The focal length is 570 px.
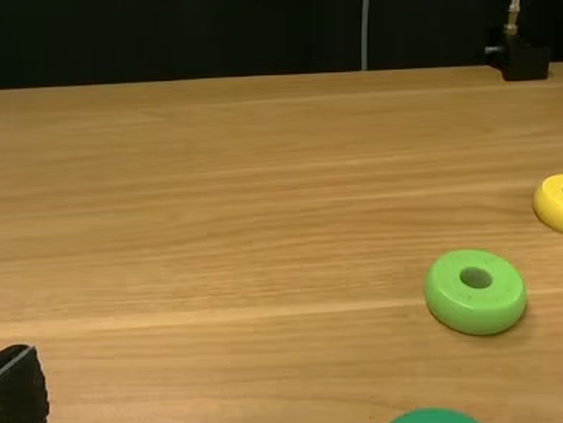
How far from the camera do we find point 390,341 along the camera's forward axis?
0.293 m

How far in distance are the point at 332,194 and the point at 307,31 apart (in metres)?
0.326

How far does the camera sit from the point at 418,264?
0.340 m

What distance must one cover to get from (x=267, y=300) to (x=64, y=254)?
0.138 m

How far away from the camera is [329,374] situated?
0.278 meters

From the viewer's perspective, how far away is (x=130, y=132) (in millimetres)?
503

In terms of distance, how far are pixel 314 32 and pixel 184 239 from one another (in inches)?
15.19

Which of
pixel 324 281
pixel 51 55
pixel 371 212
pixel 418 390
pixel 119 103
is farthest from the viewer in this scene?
pixel 51 55

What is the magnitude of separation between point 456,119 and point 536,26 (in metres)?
0.274

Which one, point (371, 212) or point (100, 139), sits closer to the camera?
point (371, 212)

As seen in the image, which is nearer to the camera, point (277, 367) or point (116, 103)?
point (277, 367)

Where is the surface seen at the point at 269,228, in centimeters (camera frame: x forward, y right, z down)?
(37.8, -0.7, 1.1)

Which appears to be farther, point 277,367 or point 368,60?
point 368,60

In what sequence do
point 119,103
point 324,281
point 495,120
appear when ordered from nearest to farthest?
point 324,281
point 495,120
point 119,103

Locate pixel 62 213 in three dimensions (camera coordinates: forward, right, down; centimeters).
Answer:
(40.3, -15.3, 0.1)

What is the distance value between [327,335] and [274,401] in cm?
4.8

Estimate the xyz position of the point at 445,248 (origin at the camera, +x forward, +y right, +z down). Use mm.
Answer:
(352, 102, 23)

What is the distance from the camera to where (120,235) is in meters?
0.378

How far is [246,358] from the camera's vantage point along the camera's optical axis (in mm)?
288

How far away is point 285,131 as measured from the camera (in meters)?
0.493

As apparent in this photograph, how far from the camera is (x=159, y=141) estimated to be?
1.600 feet

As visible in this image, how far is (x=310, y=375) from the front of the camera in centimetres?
27.8

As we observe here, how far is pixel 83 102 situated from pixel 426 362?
43.2 centimetres
